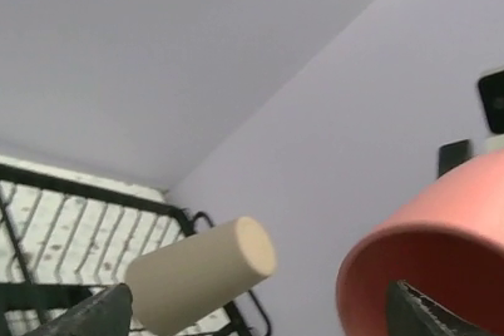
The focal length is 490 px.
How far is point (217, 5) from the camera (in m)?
0.788
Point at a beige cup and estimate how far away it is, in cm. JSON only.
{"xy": [179, 282], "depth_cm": 44.1}
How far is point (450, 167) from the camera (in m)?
0.302
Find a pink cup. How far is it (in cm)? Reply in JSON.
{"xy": [499, 241], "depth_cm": 13.2}
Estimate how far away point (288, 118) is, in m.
1.038
